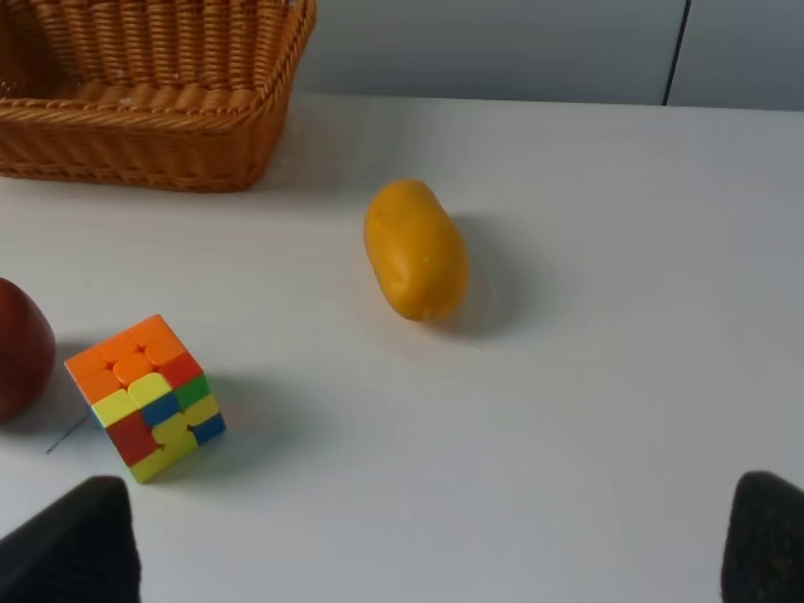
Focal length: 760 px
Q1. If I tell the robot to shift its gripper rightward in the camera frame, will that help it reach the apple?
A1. No

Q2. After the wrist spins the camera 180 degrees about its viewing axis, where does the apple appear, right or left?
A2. Right

